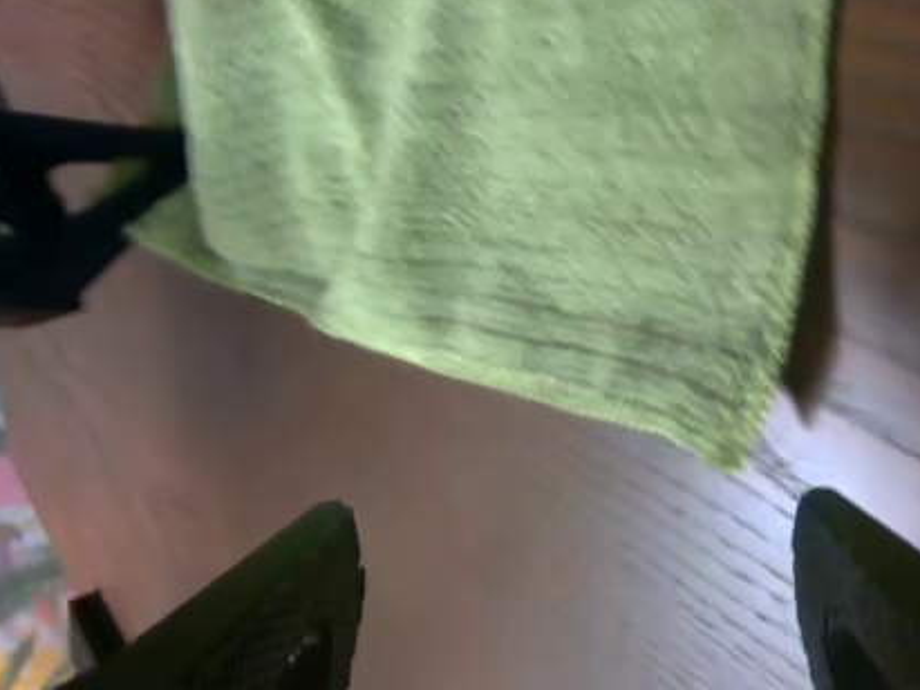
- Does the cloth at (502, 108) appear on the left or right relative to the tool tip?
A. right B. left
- B
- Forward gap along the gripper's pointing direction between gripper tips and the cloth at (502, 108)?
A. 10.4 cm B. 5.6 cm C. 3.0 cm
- A
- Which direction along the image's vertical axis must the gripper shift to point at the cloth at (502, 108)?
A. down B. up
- B
